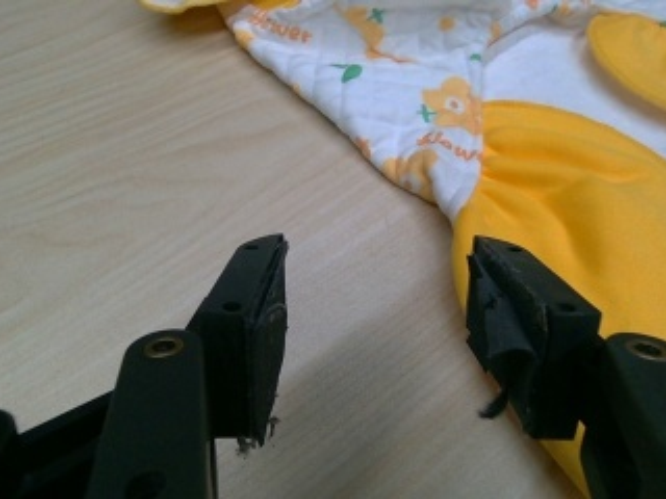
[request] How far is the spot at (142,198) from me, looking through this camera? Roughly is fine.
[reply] The depth at the spot at (142,198) is 6 inches.
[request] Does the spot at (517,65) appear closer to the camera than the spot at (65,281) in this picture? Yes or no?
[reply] no
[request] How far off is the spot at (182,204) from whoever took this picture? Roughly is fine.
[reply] In camera coordinates, the spot at (182,204) has a depth of 6 inches.
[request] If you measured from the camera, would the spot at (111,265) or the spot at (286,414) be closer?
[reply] Of the spot at (111,265) and the spot at (286,414), the one in front from the camera's view is the spot at (286,414).
